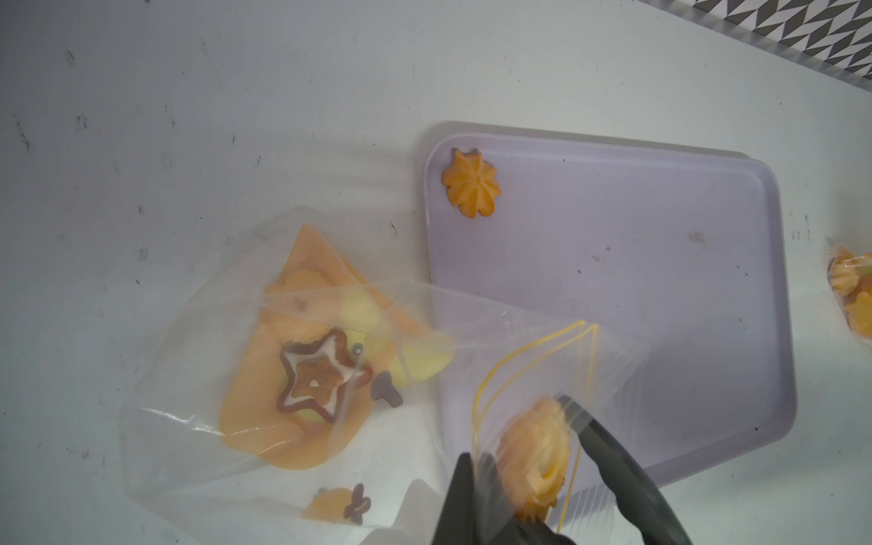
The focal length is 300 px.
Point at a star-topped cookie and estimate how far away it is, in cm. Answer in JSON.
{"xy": [322, 369], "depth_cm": 18.6}
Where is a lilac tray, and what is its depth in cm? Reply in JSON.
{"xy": [634, 239], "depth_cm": 28.4}
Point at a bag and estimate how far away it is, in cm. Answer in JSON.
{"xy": [316, 396], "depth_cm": 18.5}
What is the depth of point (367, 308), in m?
0.196
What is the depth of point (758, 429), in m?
0.325
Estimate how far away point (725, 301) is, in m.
0.320
